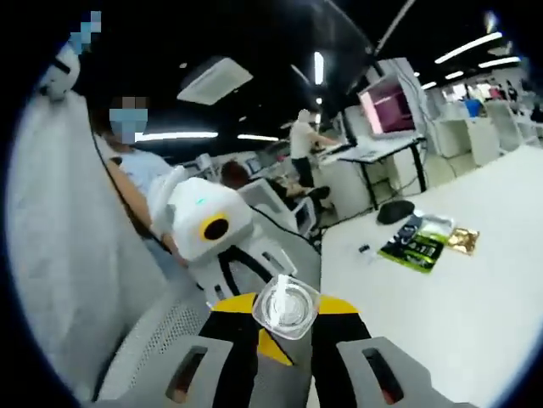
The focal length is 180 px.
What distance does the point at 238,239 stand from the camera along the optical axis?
0.16 meters

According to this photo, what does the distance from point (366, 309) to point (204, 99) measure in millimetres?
3069

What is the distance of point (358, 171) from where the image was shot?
1559 mm

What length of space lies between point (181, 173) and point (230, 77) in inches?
105.92

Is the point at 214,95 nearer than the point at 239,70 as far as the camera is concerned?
No

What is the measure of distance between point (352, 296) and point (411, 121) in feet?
1.90

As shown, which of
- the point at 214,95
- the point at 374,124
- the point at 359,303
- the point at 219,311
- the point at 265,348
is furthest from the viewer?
the point at 214,95

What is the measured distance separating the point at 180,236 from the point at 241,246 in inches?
2.58

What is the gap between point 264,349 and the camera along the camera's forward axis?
0.387ft

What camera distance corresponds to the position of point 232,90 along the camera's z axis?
2.31 m

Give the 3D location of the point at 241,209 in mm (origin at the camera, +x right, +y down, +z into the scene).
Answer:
(-33, -3, 140)

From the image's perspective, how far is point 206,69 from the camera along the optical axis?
1.55m

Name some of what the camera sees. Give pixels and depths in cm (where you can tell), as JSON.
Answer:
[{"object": "green packet", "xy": [416, 242], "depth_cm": 24.8}, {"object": "clear cap", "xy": [289, 308]}, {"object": "table", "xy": [458, 331]}]

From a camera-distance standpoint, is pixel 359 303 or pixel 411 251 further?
pixel 411 251

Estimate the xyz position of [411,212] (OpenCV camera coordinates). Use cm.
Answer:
(28.6, -0.3, 32.6)

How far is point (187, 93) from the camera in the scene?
6.011 ft

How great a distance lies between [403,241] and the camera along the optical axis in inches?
10.66

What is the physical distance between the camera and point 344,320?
0.233 feet
